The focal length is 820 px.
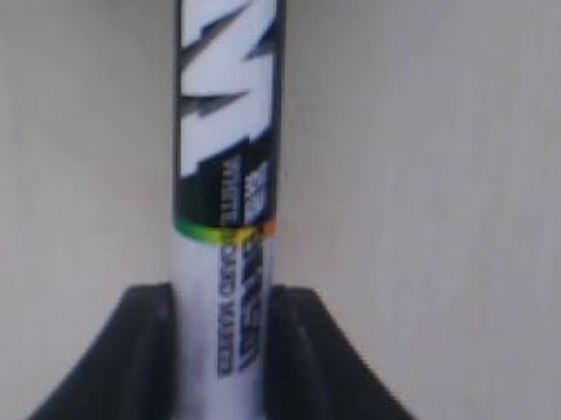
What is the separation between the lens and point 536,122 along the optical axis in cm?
15.0

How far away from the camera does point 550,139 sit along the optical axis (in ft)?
0.50

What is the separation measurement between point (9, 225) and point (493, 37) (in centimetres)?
9.3

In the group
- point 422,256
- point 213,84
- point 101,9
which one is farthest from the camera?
point 422,256

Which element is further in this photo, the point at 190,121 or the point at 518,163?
the point at 518,163

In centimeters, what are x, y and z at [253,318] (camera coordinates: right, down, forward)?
(-0.3, 1.4, 10.7)

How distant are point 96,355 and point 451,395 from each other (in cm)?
10.0

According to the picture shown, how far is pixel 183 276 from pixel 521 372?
94mm

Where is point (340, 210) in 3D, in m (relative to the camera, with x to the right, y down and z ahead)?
(0.011, 0.000, 0.155)

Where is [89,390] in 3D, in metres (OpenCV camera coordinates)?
(-0.020, 0.019, 0.087)

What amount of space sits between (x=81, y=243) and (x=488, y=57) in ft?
0.27

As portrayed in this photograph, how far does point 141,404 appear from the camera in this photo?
3.39 inches

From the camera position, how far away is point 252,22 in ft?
0.30

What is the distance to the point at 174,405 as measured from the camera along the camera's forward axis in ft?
0.37

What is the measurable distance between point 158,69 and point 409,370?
0.08m

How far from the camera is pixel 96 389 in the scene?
0.288ft

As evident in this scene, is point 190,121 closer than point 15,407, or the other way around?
point 190,121

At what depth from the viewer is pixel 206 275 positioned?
0.337 ft

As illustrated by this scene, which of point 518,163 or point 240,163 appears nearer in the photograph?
point 240,163

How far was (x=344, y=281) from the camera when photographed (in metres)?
0.16

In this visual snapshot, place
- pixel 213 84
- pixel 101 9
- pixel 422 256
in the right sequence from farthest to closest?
1. pixel 422 256
2. pixel 101 9
3. pixel 213 84

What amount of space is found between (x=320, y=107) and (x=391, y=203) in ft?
0.08

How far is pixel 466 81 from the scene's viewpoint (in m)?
0.14
